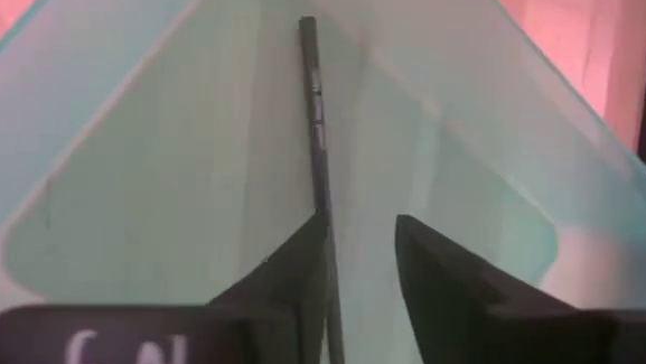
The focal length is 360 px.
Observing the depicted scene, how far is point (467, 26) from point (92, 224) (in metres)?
0.207

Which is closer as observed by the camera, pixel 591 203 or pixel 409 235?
pixel 409 235

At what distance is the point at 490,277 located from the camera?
7.0cm

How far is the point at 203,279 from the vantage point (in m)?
0.160

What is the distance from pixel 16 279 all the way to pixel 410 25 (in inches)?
8.13

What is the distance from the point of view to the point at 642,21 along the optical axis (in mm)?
239

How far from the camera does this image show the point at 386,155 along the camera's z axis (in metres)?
0.185

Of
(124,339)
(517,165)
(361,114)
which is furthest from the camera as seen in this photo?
(517,165)

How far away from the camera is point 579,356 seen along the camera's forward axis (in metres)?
0.042

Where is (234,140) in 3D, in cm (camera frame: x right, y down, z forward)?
(-3.9, -1.8, 16.1)

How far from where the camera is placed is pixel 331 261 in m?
0.177

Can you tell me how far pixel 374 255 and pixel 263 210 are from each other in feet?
0.204

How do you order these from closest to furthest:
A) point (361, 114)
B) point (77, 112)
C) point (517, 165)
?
1. point (77, 112)
2. point (361, 114)
3. point (517, 165)

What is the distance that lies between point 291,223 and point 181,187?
2.03 inches

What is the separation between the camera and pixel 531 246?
8.63 inches

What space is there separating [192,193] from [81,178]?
4.2 centimetres

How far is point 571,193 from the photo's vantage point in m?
0.228

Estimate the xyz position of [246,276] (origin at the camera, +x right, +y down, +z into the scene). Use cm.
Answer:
(-1.4, 1.8, 6.8)

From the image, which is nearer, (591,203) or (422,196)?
(422,196)

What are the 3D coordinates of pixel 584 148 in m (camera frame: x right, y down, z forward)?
(0.167, -0.021, 0.230)

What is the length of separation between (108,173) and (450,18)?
18.3 cm

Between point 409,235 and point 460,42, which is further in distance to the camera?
point 460,42

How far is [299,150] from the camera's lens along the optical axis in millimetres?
171
